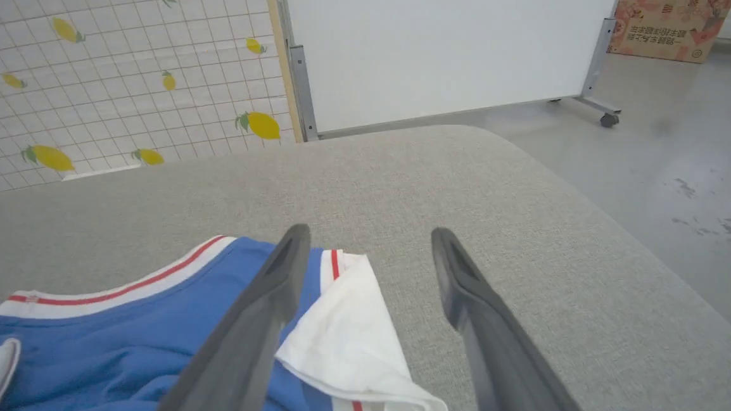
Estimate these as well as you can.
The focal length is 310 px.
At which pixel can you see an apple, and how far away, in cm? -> apple not found
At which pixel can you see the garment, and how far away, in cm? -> (144,347), 19.0 cm
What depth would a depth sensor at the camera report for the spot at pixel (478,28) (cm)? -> 103.0
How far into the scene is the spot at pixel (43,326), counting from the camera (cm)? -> 21.1
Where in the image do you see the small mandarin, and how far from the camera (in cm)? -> not in the image
